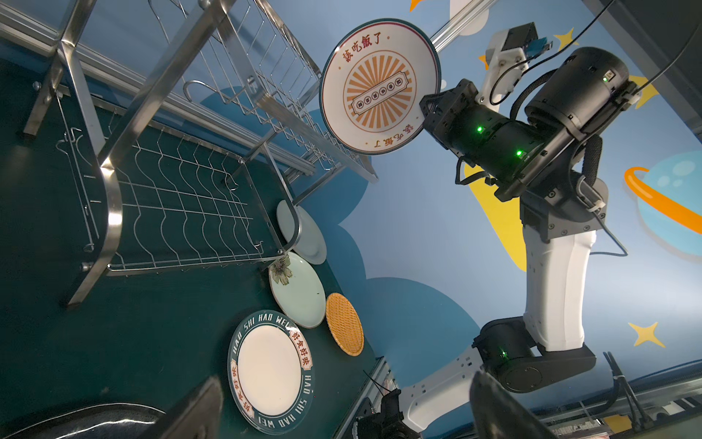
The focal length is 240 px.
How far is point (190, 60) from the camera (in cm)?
19.2
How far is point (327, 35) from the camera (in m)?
0.575
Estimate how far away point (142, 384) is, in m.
0.296
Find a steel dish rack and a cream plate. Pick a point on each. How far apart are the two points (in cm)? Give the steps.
Steel dish rack: pixel (152, 176), depth ≈ 43.0 cm
Cream plate: pixel (381, 70), depth ≈ 40.3 cm
Gap in the image plane ≈ 42.8 cm
Depth gap = 43.0 − 40.3 = 2.7 cm
Distance = √(gap in the image plane² + depth gap²) = √(42.8² + 2.7²) = 42.9 cm
